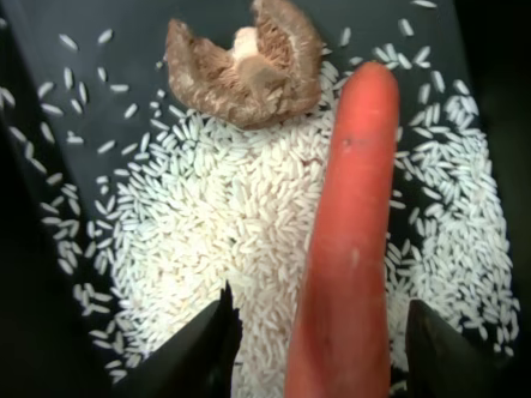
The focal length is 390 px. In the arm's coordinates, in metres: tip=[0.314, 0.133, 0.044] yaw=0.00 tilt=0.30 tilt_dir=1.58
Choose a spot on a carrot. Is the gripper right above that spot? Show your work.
Carrot: pixel (349, 306)
Where the gripper would land: (318, 309)
Offset right in the picture ~ 0.008 m
Offset up in the picture ~ 0.001 m
Picture right, in the arm's axes = (cos(yaw), sin(yaw)) = (cos(0.00), sin(0.00)) = (1.000, 0.000)
Picture up, in the arm's axes = (-sin(yaw), cos(yaw)) = (0.000, 1.000)
Move = offset right * picture right + offset up * picture up = 0.008 * (1.000, 0.000) + 0.001 * (0.000, 1.000) = (0.008, 0.001) m
Goal = tip + move = (0.314, 0.133) + (0.008, 0.001) = (0.322, 0.134) m
Length of the move = sqrt(0.008**2 + 0.001**2) = 0.008 m
Lined up (within 0.02 m)? 0.008 < 0.02, so yes
